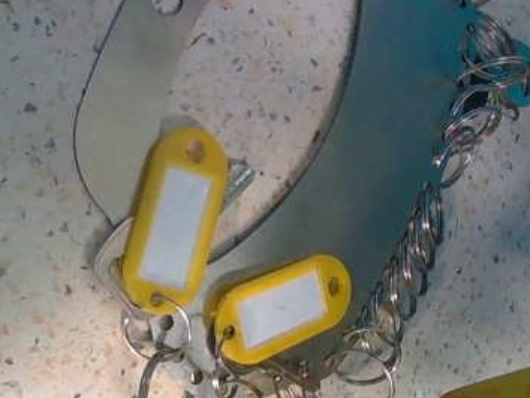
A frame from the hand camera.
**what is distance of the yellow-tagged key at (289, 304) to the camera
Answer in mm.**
166 mm

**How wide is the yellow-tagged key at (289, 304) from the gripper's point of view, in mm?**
22 mm

